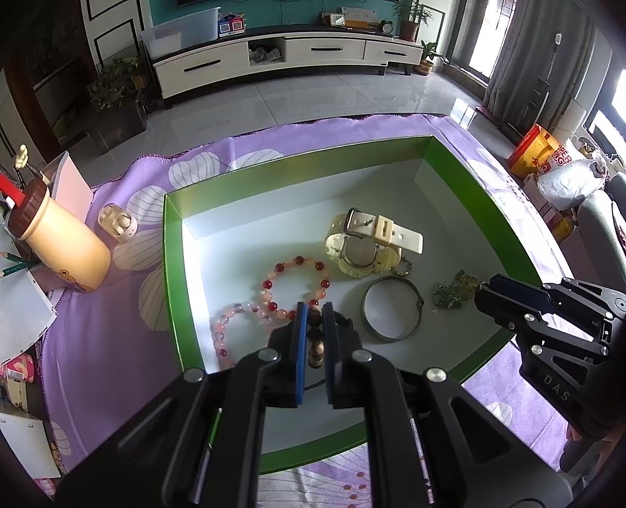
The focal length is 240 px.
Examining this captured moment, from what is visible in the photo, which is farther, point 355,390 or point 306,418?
point 306,418

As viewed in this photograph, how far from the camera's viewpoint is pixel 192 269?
0.188m

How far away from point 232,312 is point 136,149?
138.1 cm

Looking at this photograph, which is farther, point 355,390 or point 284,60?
point 284,60

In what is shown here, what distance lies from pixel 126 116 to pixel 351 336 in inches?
62.94

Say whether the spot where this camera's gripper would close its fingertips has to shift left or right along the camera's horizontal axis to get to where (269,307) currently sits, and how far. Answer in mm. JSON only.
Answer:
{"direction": "left", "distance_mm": 36}

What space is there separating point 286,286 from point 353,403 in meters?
0.145

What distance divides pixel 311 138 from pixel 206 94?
58.39 inches

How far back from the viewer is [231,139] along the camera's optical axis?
0.305 m

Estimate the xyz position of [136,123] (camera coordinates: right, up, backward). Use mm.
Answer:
(-1058, 746, -1000)

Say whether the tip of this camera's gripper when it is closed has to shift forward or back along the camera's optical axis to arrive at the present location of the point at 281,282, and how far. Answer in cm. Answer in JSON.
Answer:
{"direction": "forward", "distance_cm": 7.8}

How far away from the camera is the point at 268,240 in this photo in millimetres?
228

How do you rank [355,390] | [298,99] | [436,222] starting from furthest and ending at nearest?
1. [298,99]
2. [436,222]
3. [355,390]

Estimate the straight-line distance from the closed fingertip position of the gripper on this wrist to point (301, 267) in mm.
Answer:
88

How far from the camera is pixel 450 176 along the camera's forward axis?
0.717 feet

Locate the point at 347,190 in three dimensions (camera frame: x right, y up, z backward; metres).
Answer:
(0.037, 0.061, -0.251)

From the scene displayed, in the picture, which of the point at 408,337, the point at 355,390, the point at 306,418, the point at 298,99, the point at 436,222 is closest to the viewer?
the point at 355,390

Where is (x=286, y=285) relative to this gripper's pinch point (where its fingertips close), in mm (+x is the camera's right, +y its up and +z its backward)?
(-23, 2, -76)

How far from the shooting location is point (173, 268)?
0.147 m

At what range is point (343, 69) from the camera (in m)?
1.439

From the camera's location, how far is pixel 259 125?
3.524 ft

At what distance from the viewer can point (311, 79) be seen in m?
1.380

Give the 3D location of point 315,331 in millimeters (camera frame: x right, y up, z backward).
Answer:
(1, -44, -121)

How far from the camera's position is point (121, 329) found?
0.173 meters

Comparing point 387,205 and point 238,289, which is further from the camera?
point 387,205

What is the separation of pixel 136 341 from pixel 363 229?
0.751 feet

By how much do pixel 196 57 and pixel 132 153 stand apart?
690 millimetres
